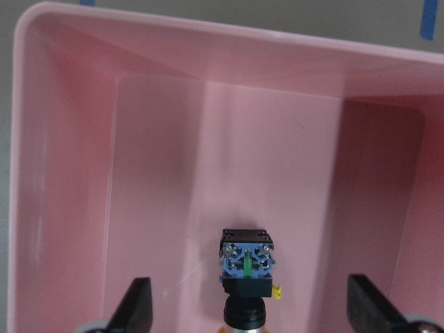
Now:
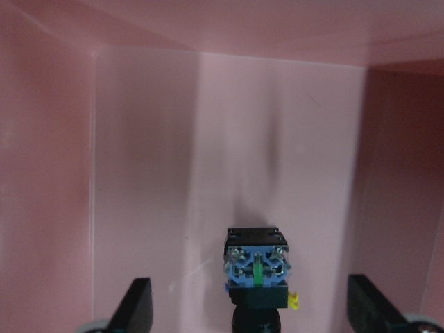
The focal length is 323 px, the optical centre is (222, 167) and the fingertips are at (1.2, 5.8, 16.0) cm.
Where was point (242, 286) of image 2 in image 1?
[234, 277]
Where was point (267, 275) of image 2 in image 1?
[255, 268]
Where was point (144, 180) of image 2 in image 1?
[153, 187]
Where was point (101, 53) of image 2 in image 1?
[123, 79]
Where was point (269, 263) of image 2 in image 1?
[257, 259]
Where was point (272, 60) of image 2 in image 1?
[266, 90]
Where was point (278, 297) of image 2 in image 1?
[264, 287]
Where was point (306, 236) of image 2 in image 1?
[289, 237]
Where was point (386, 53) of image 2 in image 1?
[358, 89]
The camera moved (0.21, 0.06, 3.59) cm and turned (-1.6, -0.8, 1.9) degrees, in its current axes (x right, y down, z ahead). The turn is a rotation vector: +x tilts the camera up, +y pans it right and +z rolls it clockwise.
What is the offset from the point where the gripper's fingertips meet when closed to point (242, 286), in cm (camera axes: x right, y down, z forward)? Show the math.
Same point in image 1: (234, 277)
Lens distortion: small
Without the rotation = (234, 277) rotated by (1.6, 0.8, -1.9) degrees = (242, 267)
Disparity in y = 267 - 286 = -19 px
Pixels from centre = 267 - 167 = 100 px
Depth = (focal length * move down - pixels from centre * move ahead) / disparity = (323 * 0.06 - 100 * 3.59) / (-19) = (19.38 - 359) / (-19) = -339.62 / (-19) = 17.9 cm
Right of the camera = (x - centre x) * depth / focal length = (242 - 222) * 17.9 / 323 = 1.1 cm
Down from the camera = (y - centre y) * depth / focal length = (286 - 167) * 17.9 / 323 = 6.6 cm
From the fingertips = (right, down, depth) - fingertips = (1.1, 6.6, 17.9) - (1.2, 5.8, 16.0) = (-0.1, 0.8, 1.9) cm
Between the fingers? no
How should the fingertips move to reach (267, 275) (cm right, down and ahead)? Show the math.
Same point in image 1: (255, 268)
Lens distortion: small
Without the rotation = (255, 268) rotated by (1.6, 0.8, -1.9) degrees = (262, 257)
Disparity in y = 257 - 275 = -18 px
Pixels from centre = 257 - 167 = 90 px
Depth = (focal length * move down - pixels from centre * move ahead) / disparity = (323 * 0.06 - 90 * 3.59) / (-18) = (19.38 - 323.1) / (-18) = -303.72 / (-18) = 16.9 cm
Right of the camera = (x - centre x) * depth / focal length = (267 - 222) * 16.9 / 323 = 2.4 cm
Down from the camera = (y - centre y) * depth / focal length = (275 - 167) * 16.9 / 323 = 5.7 cm
From the fingertips = (right, down, depth) - fingertips = (2.4, 5.7, 16.9) - (1.2, 5.8, 16.0) = (1.2, -0.1, 0.9) cm
Between the fingers? maybe
